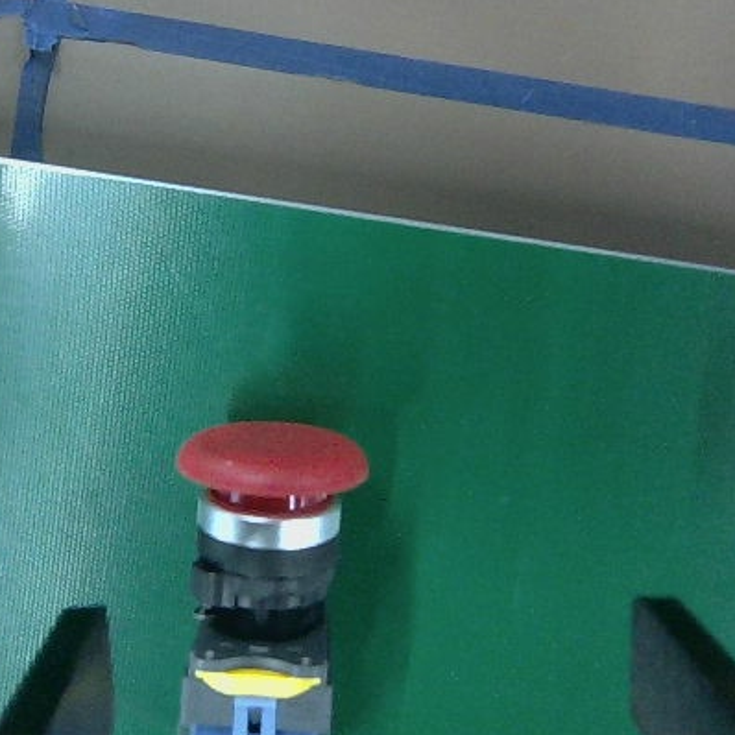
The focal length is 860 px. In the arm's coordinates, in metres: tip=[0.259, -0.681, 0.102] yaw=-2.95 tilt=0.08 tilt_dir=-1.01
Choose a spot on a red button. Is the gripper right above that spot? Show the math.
Red button: pixel (257, 458)
Going straight down, the gripper lands at: (358, 555)
Gap right in the image ≈ -0.020 m
Gap up in the image ≈ 0.028 m
Image right, in the arm's axes = (cos(yaw), sin(yaw)) = (cos(-2.95), sin(-2.95)) = (-0.982, -0.190)
Image up, in the arm's axes = (-sin(yaw), cos(yaw)) = (0.190, -0.982)
Move = gap right · image right + gap up · image up = -0.020 · (-0.982, -0.190) + 0.028 · (0.190, -0.982) = (0.025, -0.024) m
Goal = tip + move = (0.259, -0.681) + (0.025, -0.024) = (0.284, -0.705) m
Length of the move = √(0.025² + (-0.024)²) = 0.035 m
Lined up (within 0.02 m)? 0.035 ≥ 0.02, so no
